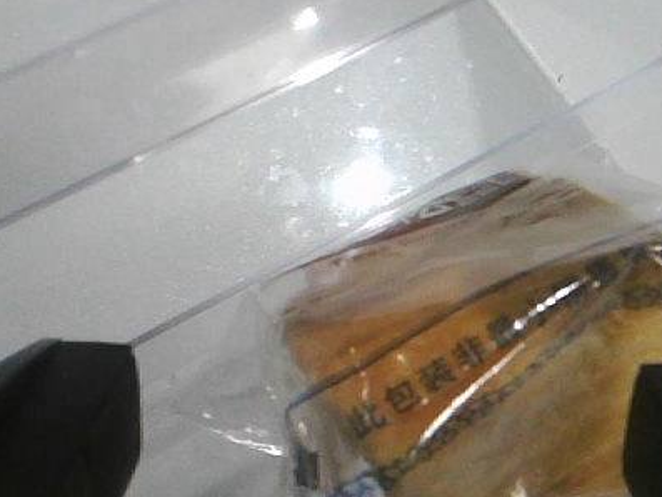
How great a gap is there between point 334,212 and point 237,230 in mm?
41

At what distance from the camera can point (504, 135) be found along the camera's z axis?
35.7 cm

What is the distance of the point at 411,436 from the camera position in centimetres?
13.4

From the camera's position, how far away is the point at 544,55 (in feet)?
1.222

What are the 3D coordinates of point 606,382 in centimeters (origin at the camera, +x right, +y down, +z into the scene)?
(5.0, 2.4, 14.5)

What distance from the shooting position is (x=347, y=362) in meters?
0.139

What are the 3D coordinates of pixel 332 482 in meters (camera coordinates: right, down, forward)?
(0.000, 0.039, 0.137)

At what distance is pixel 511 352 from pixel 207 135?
0.253m

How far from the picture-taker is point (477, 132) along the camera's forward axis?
14.12 inches

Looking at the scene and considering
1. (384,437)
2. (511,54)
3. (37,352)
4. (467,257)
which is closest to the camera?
(37,352)

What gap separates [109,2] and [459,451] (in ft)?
1.075

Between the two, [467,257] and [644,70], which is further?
[644,70]

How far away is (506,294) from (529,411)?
0.021 metres

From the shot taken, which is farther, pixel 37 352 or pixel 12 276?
pixel 12 276

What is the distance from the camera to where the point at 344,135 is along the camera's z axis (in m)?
0.362

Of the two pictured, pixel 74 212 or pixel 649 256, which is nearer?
pixel 649 256

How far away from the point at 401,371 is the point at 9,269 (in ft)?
0.835

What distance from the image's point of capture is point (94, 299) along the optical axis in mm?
340

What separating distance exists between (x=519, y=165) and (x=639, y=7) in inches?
4.15

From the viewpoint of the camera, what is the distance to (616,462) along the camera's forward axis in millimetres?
153

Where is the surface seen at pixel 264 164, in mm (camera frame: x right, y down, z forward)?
(-29, -37, 359)

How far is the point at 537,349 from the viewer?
0.455 ft

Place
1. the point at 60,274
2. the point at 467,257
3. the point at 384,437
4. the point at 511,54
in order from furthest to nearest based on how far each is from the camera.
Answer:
the point at 511,54, the point at 60,274, the point at 467,257, the point at 384,437
